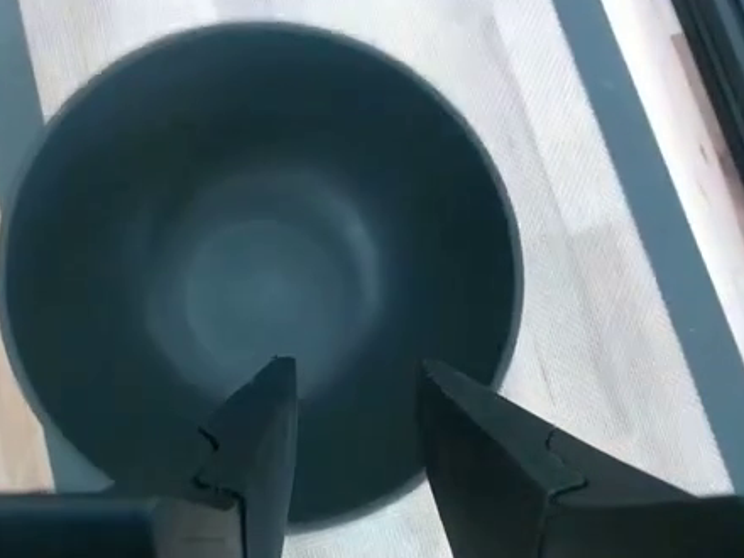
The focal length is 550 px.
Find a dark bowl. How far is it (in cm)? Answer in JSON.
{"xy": [257, 213], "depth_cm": 21.3}
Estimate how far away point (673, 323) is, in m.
0.243
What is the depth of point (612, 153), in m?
0.254
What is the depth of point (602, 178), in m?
0.251
